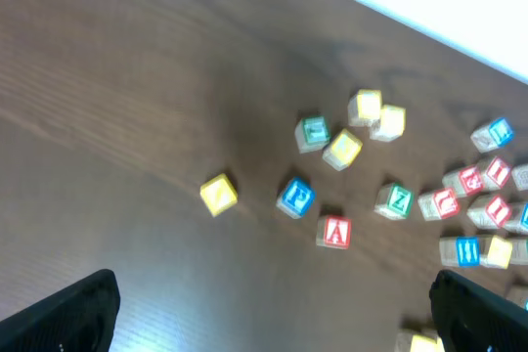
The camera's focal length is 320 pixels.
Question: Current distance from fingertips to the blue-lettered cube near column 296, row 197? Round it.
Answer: 10 in away.

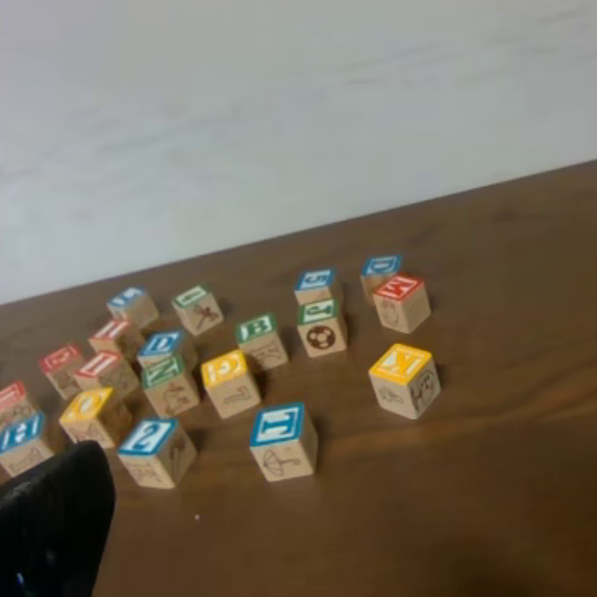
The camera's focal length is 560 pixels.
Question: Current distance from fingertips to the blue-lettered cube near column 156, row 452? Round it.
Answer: 11 in away.

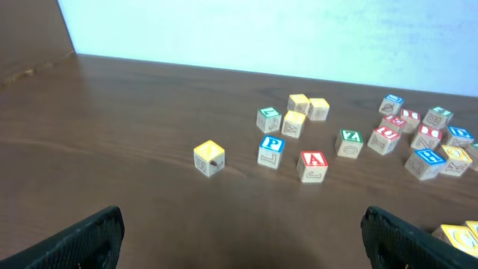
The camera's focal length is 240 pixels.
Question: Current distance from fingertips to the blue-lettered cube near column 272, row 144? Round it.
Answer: 9 in away.

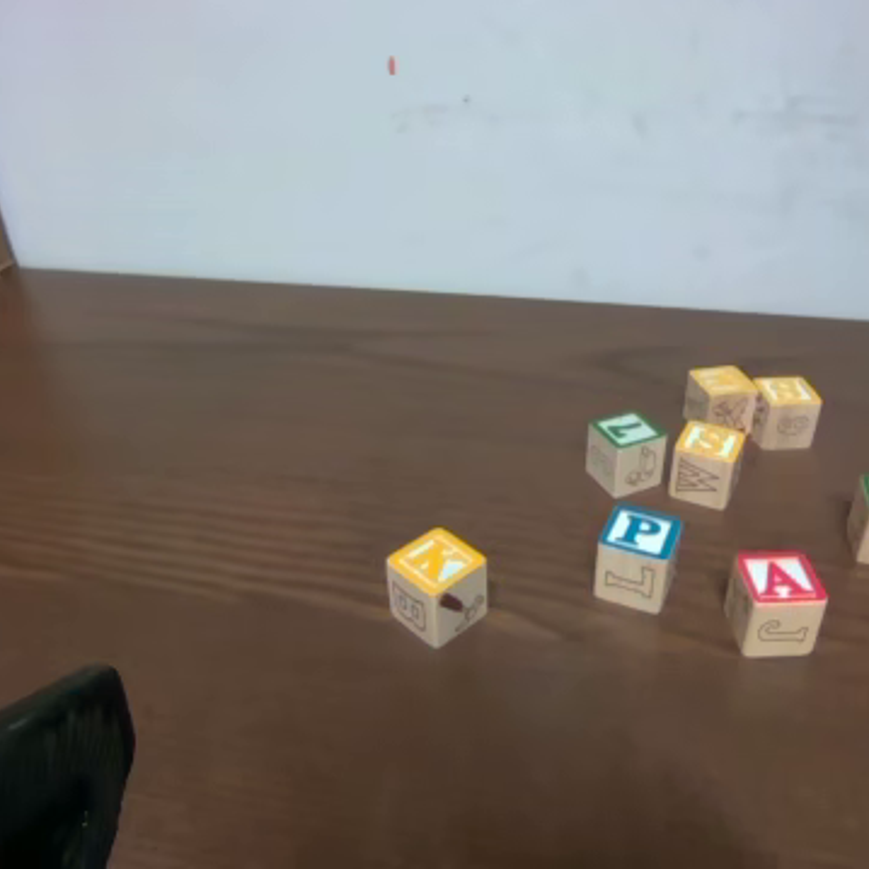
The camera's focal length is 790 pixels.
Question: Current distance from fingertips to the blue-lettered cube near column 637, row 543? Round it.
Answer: 9 in away.

